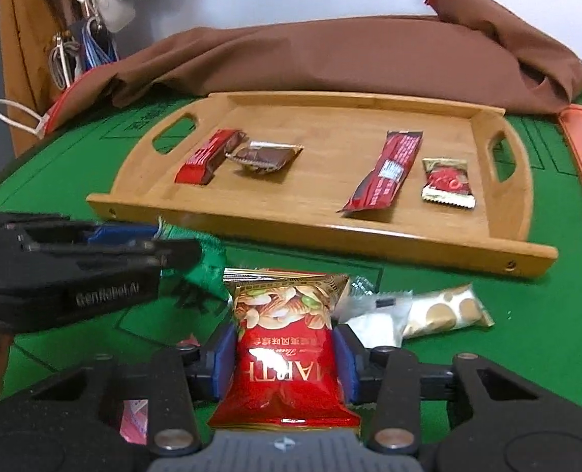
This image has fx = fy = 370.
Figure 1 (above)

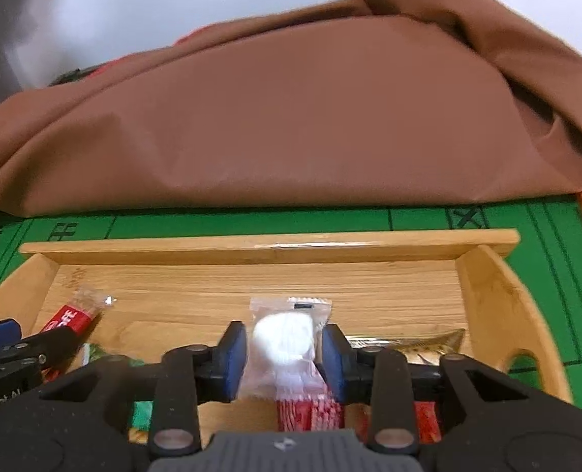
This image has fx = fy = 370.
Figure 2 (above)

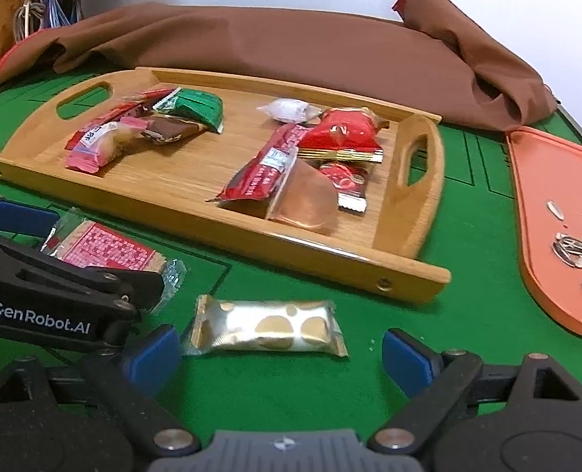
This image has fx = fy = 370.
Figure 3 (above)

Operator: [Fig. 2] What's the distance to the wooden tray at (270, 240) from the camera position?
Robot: 23.7 cm
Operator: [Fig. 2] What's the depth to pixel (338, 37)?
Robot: 32.7 cm
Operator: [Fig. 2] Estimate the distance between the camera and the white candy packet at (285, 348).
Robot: 17.7 cm
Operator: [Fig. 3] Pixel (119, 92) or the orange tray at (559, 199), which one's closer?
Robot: the orange tray at (559, 199)
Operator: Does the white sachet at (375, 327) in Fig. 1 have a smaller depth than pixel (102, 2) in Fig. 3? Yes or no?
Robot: yes
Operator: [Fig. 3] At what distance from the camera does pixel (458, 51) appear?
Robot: 52.2 cm
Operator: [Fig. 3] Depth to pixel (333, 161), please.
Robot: 27.5 cm
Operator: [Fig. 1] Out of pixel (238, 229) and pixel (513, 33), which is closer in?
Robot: pixel (238, 229)
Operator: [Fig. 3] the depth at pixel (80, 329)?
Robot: 11.1 cm
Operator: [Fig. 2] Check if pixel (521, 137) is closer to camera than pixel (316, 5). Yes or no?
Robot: yes
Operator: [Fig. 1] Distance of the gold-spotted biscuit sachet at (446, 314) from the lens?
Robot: 19.8 cm
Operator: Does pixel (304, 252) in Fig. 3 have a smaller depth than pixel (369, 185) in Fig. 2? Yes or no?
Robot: yes
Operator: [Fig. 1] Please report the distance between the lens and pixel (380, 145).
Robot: 35.9 cm
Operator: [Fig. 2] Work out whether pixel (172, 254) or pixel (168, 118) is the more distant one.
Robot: pixel (168, 118)
